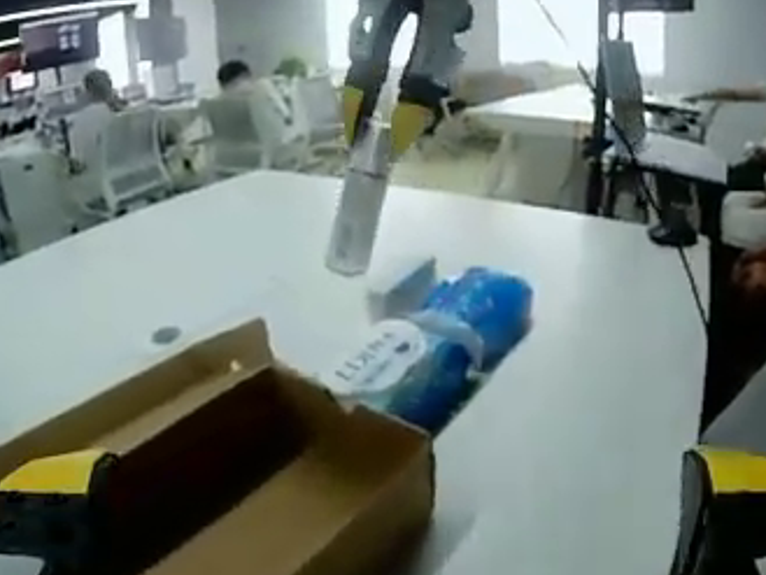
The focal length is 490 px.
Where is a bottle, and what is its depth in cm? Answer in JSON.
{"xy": [364, 185], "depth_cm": 36.2}
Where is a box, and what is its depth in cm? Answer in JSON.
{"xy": [282, 497], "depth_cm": 35.1}
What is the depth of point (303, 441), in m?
0.397
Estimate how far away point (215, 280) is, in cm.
72.4
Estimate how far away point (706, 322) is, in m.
0.547
